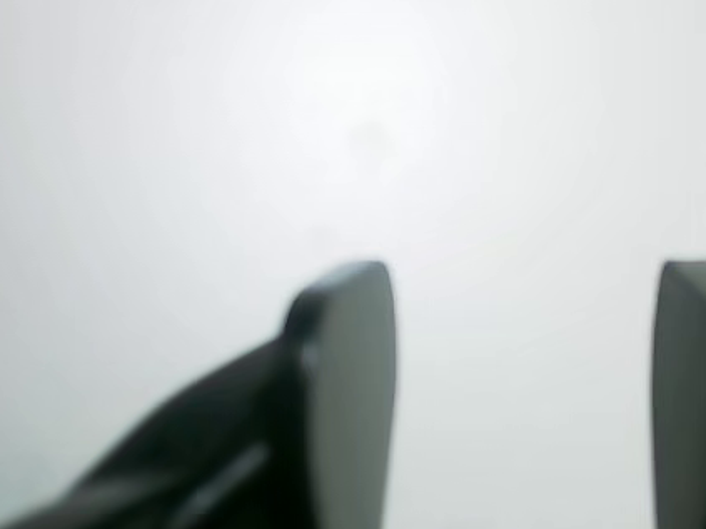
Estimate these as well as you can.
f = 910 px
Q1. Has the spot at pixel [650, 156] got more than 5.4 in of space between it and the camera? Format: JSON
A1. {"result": true}

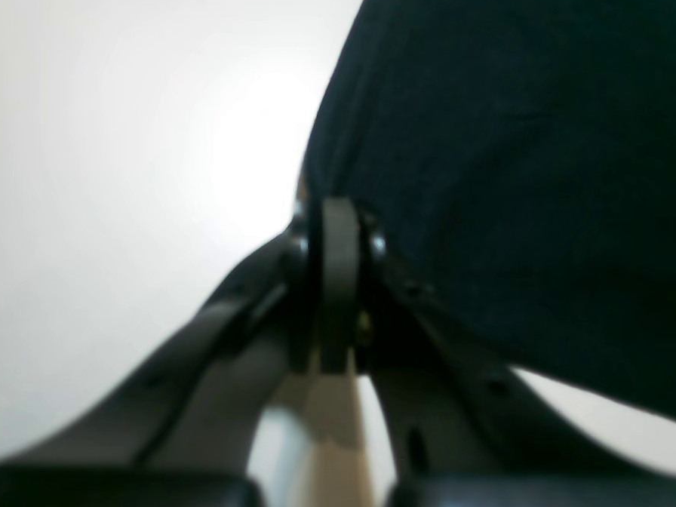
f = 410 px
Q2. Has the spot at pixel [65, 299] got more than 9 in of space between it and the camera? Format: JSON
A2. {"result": false}

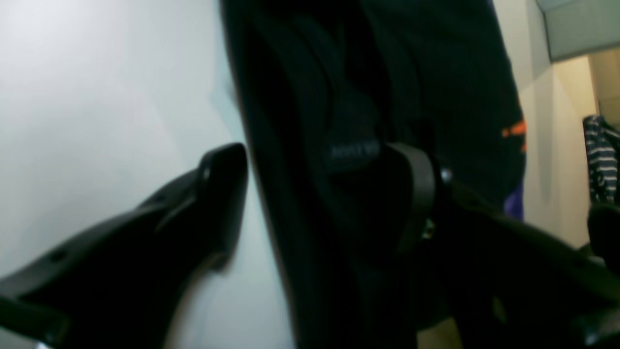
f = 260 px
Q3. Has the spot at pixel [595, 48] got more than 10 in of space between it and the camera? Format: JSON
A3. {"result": true}

